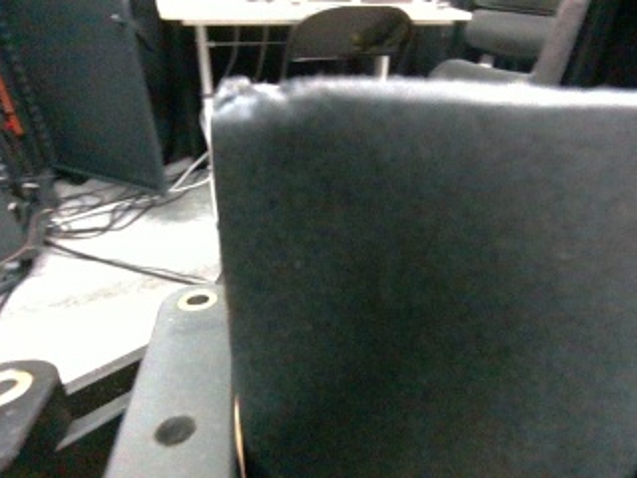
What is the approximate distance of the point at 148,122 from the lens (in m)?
1.468

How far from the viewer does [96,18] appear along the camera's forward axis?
4.341ft

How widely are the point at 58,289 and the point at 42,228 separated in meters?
0.283

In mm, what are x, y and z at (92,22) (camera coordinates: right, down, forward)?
(-663, -639, 1335)

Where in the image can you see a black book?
(464, 279)

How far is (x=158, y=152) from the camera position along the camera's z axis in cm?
154.2

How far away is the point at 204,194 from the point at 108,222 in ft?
1.249

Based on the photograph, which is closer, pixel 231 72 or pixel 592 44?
pixel 592 44

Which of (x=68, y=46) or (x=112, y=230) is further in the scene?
(x=112, y=230)

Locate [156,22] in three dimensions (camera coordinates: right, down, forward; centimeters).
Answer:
(-52.6, -70.7, 146.1)

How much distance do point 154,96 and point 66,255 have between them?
619mm

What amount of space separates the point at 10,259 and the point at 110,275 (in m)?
0.263

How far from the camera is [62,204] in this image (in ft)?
5.770

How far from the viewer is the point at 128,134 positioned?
1.527 meters

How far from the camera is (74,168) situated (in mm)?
1733

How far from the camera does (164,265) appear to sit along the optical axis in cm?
147.2

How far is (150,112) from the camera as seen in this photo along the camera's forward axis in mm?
1456

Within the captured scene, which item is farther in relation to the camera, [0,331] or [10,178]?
[10,178]
